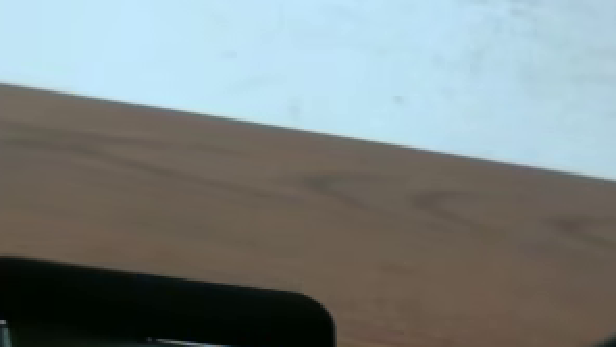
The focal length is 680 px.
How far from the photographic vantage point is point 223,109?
0.619 m

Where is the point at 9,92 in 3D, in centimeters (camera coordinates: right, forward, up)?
(-27.3, 61.3, 7.4)

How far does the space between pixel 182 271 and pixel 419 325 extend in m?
0.145

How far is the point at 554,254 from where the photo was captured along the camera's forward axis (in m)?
0.488

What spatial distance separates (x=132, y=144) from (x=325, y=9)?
0.194m

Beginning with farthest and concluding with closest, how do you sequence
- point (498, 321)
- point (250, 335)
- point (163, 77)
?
point (163, 77) > point (498, 321) > point (250, 335)

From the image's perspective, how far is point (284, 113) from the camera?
24.26 inches

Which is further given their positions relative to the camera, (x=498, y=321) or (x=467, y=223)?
(x=467, y=223)

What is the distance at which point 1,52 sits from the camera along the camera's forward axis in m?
0.614

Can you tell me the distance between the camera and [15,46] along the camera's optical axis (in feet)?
2.002

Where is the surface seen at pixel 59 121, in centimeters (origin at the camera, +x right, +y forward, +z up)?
(-21.2, 57.2, 4.4)

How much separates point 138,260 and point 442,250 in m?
0.206

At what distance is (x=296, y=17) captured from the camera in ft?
1.899

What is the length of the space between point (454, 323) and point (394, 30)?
0.897 feet

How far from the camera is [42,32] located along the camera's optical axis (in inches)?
23.72

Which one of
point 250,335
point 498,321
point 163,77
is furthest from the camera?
point 163,77

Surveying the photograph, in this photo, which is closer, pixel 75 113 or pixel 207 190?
pixel 207 190

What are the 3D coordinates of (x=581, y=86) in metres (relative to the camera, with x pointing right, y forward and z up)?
(0.228, 0.584, 0.072)

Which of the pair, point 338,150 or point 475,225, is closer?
point 475,225

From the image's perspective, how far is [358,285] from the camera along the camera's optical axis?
41.9 cm

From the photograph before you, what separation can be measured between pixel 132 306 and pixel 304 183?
0.737ft

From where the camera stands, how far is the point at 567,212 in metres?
0.549

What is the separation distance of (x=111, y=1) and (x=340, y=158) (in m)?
0.238
